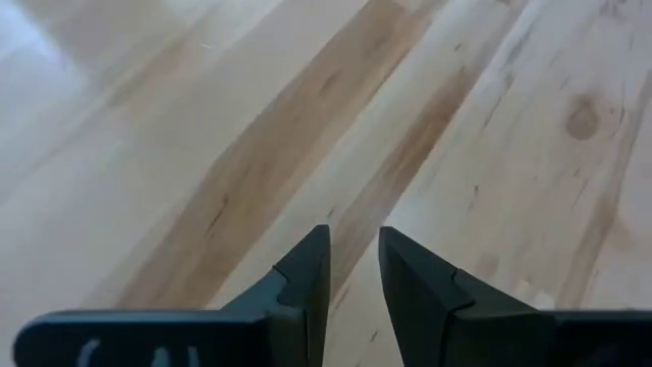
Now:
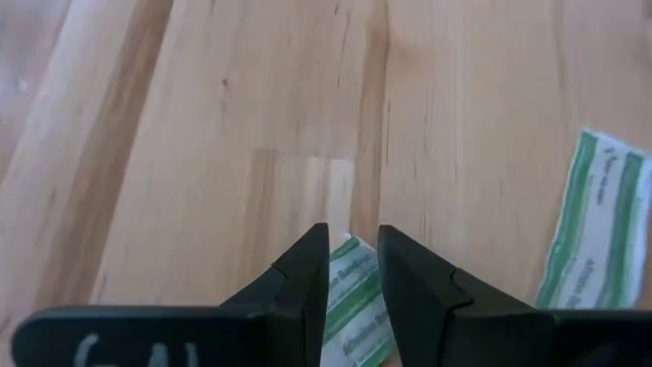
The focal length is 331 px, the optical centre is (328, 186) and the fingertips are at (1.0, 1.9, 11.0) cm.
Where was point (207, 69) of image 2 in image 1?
[466, 172]
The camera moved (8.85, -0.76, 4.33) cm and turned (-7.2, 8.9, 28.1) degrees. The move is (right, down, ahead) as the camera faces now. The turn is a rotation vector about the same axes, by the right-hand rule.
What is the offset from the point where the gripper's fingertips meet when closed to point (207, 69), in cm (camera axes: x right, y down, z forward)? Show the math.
Same point in image 1: (466, 172)
Lens distortion: small
With the camera's turn undone = (466, 172) rotated by (7.2, -8.9, -28.1) degrees = (382, 83)
Parallax in x = 382 - 207 = 175 px
Pixels from centre = 382 - 328 = 54 px
Depth = (focal length * move right - pixels from centre * move ahead) / parallax = (331 * 8.85 - 54 * 4.33) / 175 = (2929.35 - 233.82) / 175 = 2695.53 / 175 = 15.4 cm
Right of the camera = (x - centre x) * depth / focal length = (207 - 328) * 15.4 / 331 = -5.6 cm
Down from the camera = (y - centre y) * depth / focal length = (69 - 186) * 15.4 / 331 = -5.4 cm
Offset = (right, down, depth) - fingertips = (-5.6, -5.4, 15.4) - (1.0, 1.9, 11.0) = (-6.6, -7.3, 4.4) cm
Between the fingers? no
